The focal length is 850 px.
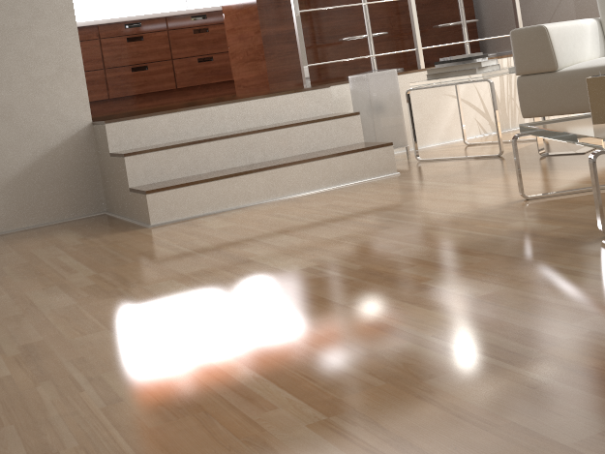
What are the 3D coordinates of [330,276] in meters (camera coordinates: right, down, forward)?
(0.07, 0.12, 2.23)

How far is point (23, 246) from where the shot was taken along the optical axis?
3.45 meters

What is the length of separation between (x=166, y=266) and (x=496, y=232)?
0.98 m

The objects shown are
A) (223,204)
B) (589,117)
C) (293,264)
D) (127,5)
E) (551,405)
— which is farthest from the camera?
(127,5)

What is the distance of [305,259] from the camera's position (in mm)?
2461

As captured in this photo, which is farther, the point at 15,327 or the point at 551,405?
the point at 15,327

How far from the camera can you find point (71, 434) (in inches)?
55.8

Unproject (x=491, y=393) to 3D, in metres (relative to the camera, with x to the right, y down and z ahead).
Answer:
(0.28, 0.25, 1.37)

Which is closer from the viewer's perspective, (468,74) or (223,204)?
(223,204)

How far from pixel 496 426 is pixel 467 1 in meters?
5.77

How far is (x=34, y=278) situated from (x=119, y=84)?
457 centimetres

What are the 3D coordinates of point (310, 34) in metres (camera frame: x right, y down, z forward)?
(0.06, -1.37, 5.97)

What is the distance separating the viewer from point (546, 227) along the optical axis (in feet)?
7.99

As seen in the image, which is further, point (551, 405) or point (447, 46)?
point (447, 46)

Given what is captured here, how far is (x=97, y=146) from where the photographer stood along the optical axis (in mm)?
4053

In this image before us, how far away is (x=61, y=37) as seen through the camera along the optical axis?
155 inches

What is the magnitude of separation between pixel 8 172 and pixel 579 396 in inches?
125

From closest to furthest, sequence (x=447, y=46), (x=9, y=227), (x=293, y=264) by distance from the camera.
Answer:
(x=293, y=264) → (x=9, y=227) → (x=447, y=46)

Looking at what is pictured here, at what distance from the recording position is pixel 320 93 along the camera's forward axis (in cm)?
433

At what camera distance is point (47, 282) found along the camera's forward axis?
105 inches

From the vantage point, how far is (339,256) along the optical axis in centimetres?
245

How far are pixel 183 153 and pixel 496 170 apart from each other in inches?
53.1

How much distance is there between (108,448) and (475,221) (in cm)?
160
